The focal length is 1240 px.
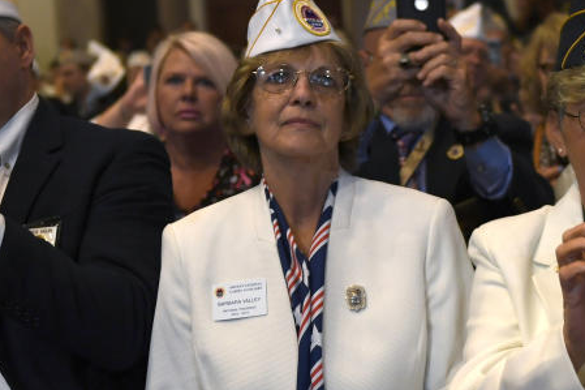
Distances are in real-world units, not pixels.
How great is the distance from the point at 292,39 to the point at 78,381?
2.90 feet

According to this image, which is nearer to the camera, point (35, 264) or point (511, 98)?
point (35, 264)

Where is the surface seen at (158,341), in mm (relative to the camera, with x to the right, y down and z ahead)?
(-290, 315, 2664)

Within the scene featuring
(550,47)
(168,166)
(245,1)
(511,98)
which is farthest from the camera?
(245,1)

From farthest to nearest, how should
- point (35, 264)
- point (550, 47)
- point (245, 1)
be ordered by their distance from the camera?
point (245, 1) > point (550, 47) > point (35, 264)

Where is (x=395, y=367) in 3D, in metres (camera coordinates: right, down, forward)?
(0.21, 0.35, 2.52)

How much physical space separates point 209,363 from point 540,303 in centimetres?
69

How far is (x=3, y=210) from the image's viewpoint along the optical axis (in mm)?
2814

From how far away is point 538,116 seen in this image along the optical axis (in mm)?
4755

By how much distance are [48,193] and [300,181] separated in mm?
592

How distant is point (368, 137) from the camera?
3.66m

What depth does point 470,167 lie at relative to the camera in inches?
129

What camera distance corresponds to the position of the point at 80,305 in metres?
2.56

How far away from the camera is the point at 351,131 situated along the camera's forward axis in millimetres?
2808

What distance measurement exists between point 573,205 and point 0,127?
1340 mm

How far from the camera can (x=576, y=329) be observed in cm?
211

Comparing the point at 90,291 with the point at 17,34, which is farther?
the point at 17,34

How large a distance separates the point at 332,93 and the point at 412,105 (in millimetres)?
924

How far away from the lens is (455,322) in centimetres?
258

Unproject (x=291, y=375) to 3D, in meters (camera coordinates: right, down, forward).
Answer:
(0.00, 0.37, 2.52)

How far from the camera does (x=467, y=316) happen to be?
8.71 ft

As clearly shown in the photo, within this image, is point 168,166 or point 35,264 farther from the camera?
point 168,166

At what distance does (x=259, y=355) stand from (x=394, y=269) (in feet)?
1.10
